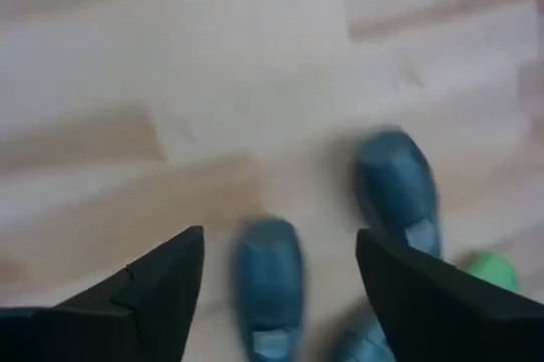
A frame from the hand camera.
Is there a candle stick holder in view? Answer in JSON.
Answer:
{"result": false}
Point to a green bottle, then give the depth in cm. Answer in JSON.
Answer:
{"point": [491, 270], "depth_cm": 25}
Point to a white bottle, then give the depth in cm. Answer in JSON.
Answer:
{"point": null, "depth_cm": null}
